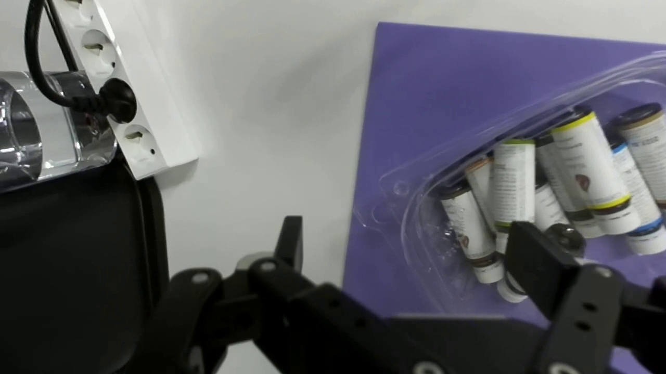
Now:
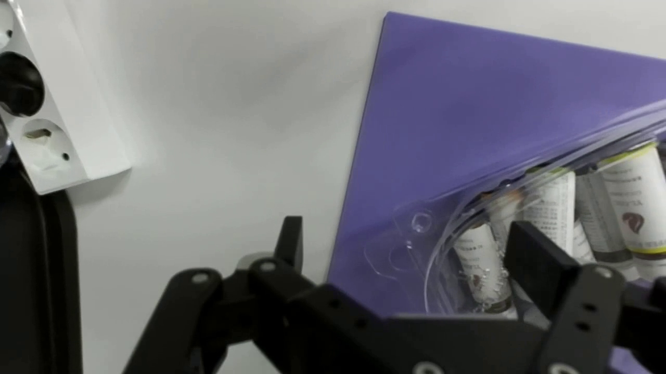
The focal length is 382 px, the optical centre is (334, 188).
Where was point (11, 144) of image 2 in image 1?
[117, 144]
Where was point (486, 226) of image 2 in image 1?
[468, 194]
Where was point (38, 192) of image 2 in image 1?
[136, 178]
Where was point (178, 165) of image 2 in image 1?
[230, 154]
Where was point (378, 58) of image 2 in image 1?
[374, 59]
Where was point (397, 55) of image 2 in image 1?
[389, 56]
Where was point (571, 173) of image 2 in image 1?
[529, 144]
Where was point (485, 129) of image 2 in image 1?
[466, 111]
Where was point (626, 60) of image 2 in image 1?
[584, 43]
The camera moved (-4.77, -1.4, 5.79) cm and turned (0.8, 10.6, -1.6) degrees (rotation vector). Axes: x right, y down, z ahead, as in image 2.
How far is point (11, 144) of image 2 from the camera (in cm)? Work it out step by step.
In image 1: (117, 144)
Lens distortion: small
With the camera's turn undone = (117, 144) rotated by (-0.8, -10.6, 1.6) degrees = (13, 136)
Parallax in y = 136 − 144 = -8 px, too small to triangulate
Depth by eye ≈ 26.4 cm
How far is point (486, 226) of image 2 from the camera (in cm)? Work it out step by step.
In image 1: (468, 194)
Lens distortion: small
With the camera's turn undone = (468, 194) rotated by (-0.8, -10.6, 1.6) degrees = (392, 202)
Parallax in x = 392 − 486 = -94 px
Pixels from centre = 392 − 334 = 58 px
Depth = (focal length × move right − pixels from centre × move ahead) ÷ parallax = (382 × (-4.77) − 58 × 5.79) ÷ (-94) = (-1822.14 − 335.82) ÷ (-94) = -2157.96 ÷ (-94) = 23.0 cm
